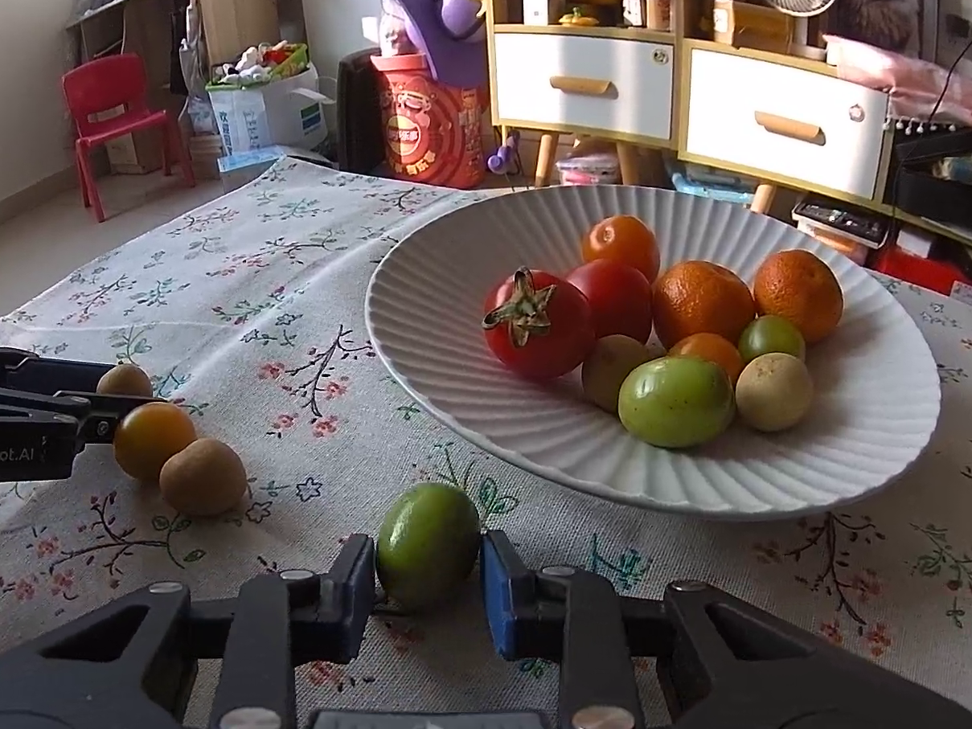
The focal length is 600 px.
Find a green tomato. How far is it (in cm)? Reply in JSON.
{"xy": [428, 544], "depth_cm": 13.0}
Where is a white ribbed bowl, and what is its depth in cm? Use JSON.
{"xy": [833, 458], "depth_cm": 13.7}
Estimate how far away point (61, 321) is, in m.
0.309
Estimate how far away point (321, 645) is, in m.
0.093
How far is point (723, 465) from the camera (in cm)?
14.8
